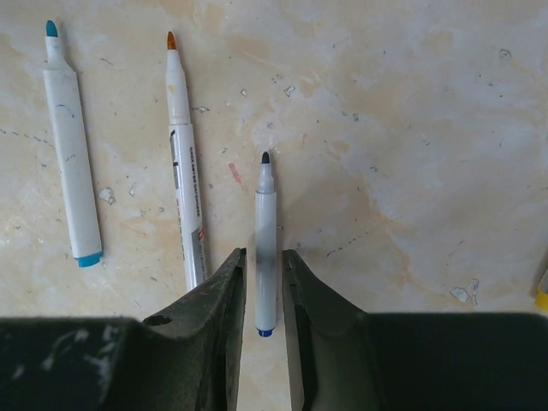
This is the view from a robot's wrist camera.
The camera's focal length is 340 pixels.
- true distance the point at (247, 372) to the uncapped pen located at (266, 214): 92 millimetres
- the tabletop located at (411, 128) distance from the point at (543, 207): 60 millimetres
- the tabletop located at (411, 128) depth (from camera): 131 millimetres
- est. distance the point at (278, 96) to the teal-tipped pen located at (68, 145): 97 millimetres
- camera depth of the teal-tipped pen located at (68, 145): 150 millimetres
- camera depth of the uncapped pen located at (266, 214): 145 millimetres
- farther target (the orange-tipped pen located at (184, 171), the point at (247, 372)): the point at (247, 372)
